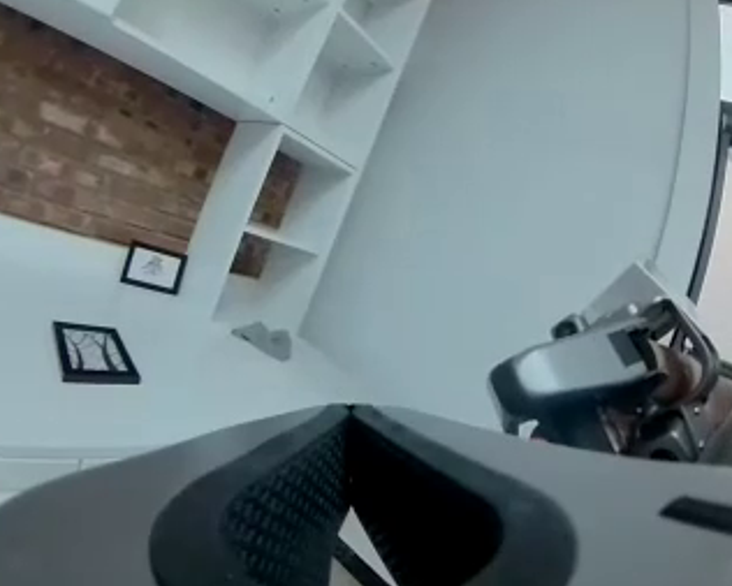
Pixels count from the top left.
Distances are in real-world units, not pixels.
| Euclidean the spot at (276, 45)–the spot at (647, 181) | 108.8 centimeters |
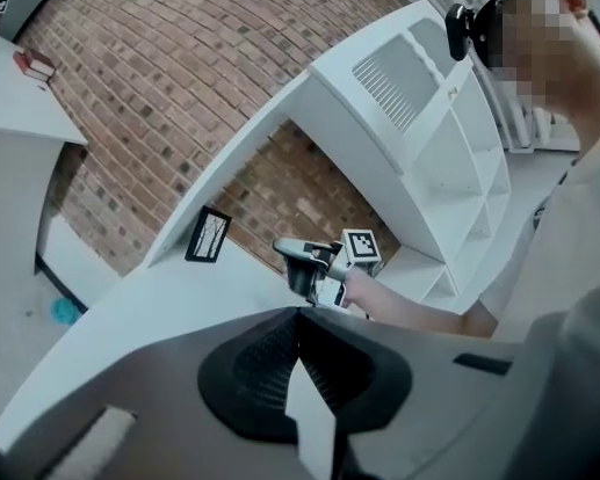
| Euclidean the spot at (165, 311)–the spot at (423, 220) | 64.4 centimeters |
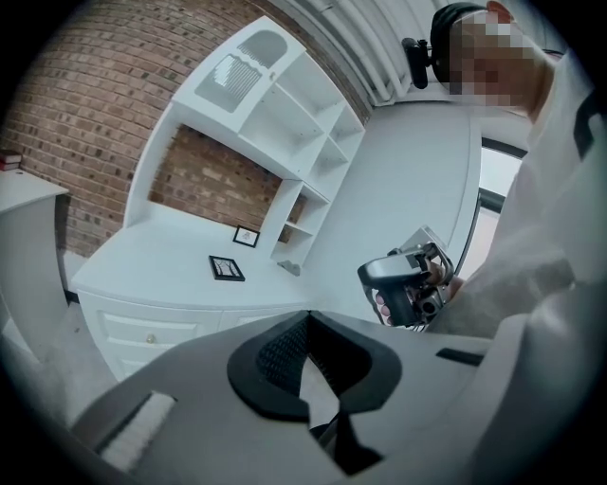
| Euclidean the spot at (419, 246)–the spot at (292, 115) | 91.3 centimeters |
